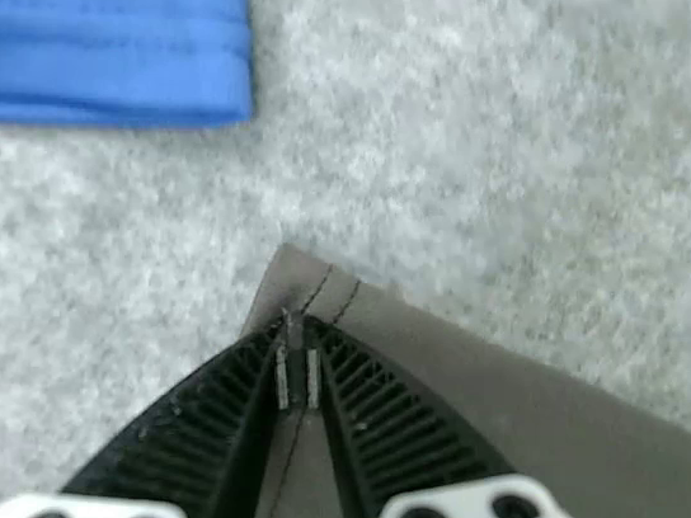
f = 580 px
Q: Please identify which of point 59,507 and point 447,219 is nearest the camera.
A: It looks like point 59,507 is nearer.
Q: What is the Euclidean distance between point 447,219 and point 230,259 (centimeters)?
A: Close to 4.7 cm.
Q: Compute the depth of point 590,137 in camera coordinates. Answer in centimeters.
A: Roughly 12.6 cm from the viewpoint.
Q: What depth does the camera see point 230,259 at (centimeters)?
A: The camera is 11.9 cm from point 230,259.
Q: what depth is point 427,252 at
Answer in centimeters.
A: Point 427,252 sits about 12.5 cm away.
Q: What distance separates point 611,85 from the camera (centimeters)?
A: I'd say 12.5 cm.
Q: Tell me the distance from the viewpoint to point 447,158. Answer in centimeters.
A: 12.2 cm from the camera.
